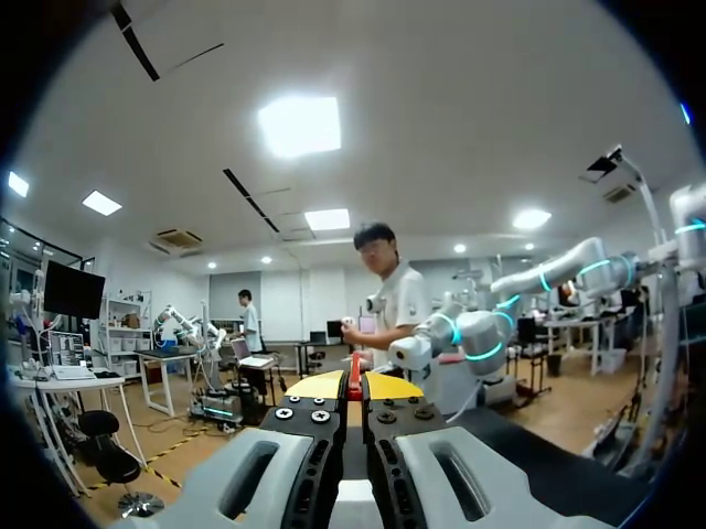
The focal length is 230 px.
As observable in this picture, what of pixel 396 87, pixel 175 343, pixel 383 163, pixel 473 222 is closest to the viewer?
pixel 396 87

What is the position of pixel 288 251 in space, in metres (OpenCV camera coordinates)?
(-1.307, -0.386, 4.247)

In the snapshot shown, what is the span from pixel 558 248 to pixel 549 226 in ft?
5.411

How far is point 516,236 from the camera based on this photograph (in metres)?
4.290

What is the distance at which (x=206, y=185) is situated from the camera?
2031 mm

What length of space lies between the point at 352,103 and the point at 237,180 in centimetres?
143.1

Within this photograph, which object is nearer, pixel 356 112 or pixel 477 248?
pixel 356 112

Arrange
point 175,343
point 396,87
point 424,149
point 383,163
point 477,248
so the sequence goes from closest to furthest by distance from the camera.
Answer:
point 396,87
point 424,149
point 383,163
point 175,343
point 477,248

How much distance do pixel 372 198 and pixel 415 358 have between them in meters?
2.614

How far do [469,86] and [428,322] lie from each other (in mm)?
1726

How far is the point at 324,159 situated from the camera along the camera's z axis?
79.80 inches

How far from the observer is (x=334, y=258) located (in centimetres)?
484.4

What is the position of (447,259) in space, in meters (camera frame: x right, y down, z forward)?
(2.095, -0.302, 5.221)

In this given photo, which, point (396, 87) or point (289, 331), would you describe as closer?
point (396, 87)

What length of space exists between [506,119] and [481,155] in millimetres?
586

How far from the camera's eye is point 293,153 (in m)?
1.791

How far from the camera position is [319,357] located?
3.736 metres

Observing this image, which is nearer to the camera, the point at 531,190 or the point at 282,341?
the point at 531,190

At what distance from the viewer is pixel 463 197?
2.860 meters

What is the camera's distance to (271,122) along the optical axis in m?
1.393

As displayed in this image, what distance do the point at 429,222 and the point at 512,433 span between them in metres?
3.488

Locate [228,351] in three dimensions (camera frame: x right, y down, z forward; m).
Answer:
(-2.816, 1.717, 4.335)

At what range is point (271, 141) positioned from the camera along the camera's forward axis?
1.601 m
